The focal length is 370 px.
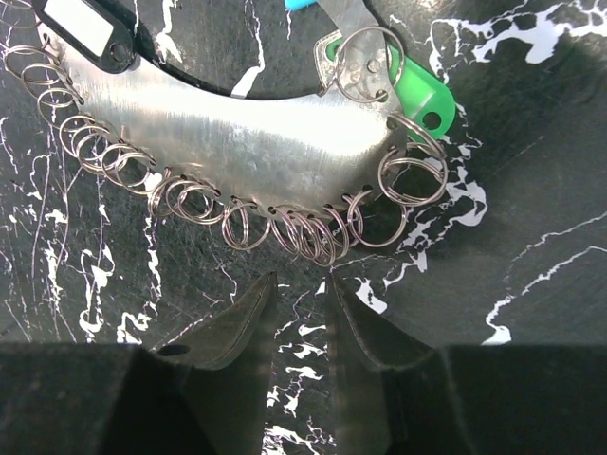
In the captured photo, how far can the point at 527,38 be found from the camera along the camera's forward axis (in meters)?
0.10

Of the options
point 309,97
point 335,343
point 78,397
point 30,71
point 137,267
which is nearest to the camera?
point 78,397

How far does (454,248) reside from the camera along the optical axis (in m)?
0.15

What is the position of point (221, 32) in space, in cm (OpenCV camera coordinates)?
(-3.1, -7.5, 13.9)

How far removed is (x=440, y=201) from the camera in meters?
0.14

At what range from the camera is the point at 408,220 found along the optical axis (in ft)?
0.48

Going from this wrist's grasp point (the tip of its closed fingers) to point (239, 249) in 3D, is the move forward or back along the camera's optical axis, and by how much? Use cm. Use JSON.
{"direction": "forward", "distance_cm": 4.3}

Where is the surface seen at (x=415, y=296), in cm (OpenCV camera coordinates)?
(4.9, 2.9, 16.4)

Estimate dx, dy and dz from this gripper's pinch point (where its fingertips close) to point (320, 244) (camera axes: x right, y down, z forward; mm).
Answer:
(8, -14, 6)

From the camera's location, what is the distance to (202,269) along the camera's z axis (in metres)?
0.21

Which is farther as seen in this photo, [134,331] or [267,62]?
[134,331]

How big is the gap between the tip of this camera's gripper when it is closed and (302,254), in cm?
1.5

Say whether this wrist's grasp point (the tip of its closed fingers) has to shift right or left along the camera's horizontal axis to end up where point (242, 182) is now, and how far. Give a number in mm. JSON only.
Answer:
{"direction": "left", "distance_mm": 26}

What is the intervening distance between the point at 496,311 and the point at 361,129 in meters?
0.09

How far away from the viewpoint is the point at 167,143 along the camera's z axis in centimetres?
17.3

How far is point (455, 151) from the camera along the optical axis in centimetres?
12.7

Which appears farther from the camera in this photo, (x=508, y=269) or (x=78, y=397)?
(x=508, y=269)

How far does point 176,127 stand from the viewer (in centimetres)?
16.7

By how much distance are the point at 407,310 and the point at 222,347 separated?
0.12 metres

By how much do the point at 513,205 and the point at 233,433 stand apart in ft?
0.38

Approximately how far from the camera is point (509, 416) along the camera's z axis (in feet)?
0.10

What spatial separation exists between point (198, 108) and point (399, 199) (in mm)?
92

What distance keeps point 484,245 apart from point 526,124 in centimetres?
4.6

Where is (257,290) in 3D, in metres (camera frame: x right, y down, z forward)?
(-0.015, 0.019, 0.121)

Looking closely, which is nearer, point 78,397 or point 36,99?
point 78,397

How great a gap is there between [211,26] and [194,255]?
4.62 inches

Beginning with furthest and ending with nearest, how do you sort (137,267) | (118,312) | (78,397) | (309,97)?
(118,312)
(137,267)
(309,97)
(78,397)
